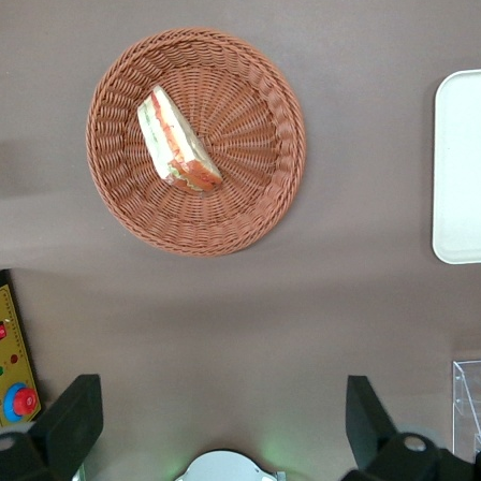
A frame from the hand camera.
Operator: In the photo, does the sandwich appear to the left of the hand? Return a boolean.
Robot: true
